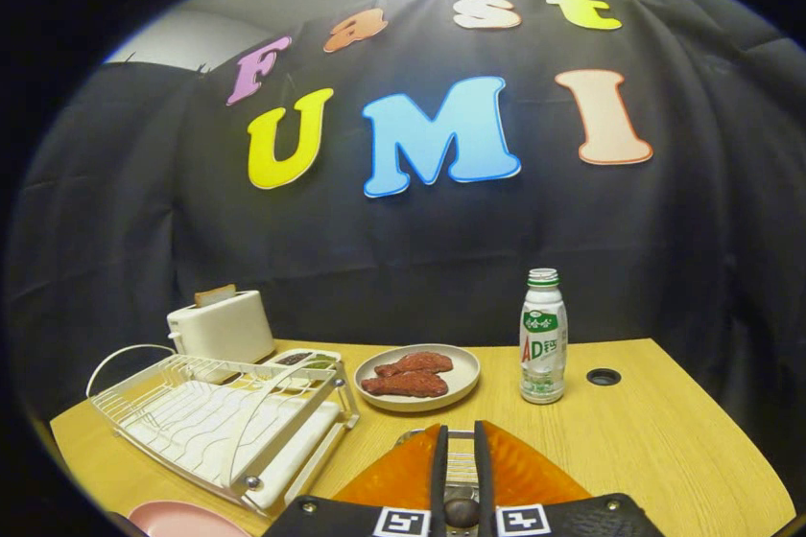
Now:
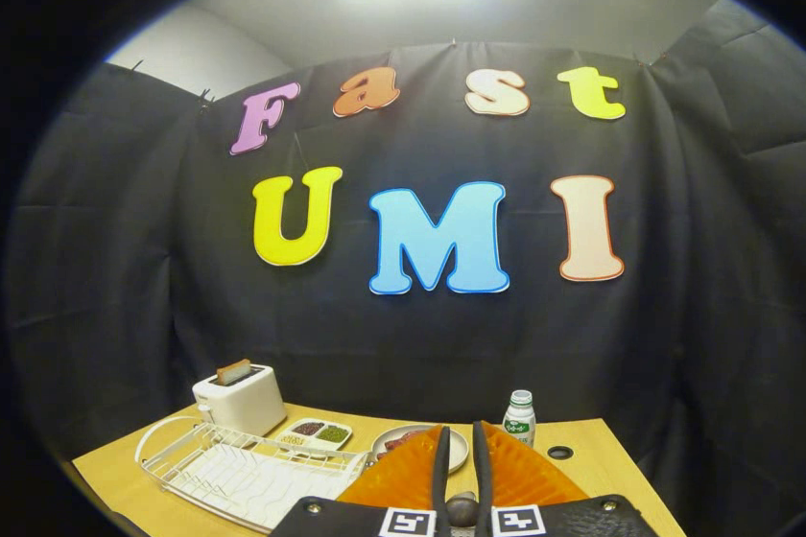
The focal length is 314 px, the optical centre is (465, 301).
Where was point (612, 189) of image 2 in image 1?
[622, 80]
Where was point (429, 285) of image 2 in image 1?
[429, 178]
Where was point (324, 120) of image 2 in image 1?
[316, 58]
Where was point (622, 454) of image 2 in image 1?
[682, 375]
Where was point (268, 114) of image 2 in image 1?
[261, 65]
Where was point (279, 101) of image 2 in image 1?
[272, 53]
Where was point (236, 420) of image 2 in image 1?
[206, 344]
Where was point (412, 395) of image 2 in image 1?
[417, 315]
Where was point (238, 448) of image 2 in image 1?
[210, 384]
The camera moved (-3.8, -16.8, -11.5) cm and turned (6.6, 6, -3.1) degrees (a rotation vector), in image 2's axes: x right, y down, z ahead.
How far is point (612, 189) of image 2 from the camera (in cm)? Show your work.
Same point in image 1: (622, 80)
Lens distortion: too large to triangulate
Depth ≈ 66.8 cm
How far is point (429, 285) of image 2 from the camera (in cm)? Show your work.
Same point in image 1: (429, 178)
Lens distortion: too large to triangulate
Depth ≈ 71.6 cm
